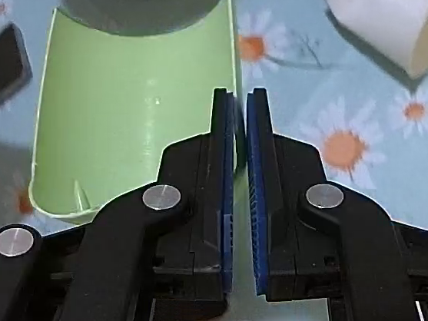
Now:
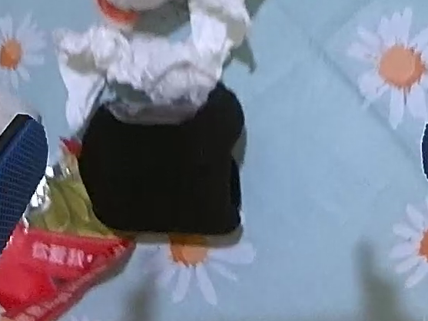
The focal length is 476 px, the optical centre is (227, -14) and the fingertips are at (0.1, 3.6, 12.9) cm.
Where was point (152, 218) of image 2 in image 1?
[155, 316]
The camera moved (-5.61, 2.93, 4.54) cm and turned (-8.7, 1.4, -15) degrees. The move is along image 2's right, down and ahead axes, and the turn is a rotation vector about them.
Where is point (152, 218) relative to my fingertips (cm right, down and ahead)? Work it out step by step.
Same point in image 1: (155, 316)
Lens distortion: too large to triangulate
Depth by eye ~ 20.5 cm
Right of the camera ~ -3.6 cm
Down from the camera ~ 11.0 cm
Offset = (right, down, depth) - fingertips = (-3.6, 11.0, 20.5) - (0.1, 3.6, 12.9) = (-3.7, 7.4, 7.6) cm
Between the fingers? no
